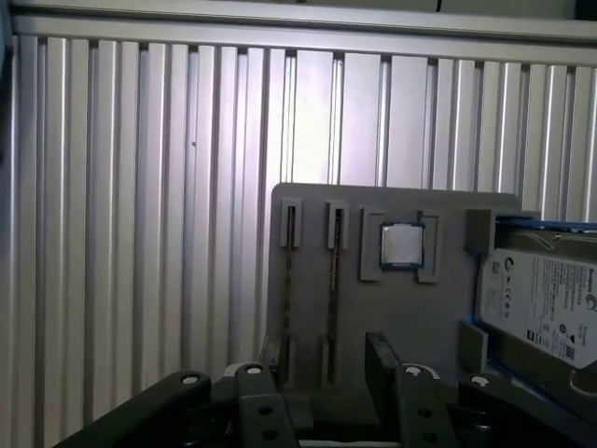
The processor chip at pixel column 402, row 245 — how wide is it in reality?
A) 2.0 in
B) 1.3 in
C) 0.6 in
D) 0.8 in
B
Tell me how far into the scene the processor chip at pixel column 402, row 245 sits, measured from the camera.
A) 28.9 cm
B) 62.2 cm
A
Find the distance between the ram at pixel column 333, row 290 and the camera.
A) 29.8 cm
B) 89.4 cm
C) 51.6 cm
A
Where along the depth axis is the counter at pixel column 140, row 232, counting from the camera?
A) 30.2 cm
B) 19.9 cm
A
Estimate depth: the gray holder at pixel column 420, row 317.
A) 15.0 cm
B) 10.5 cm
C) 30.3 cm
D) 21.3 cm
C
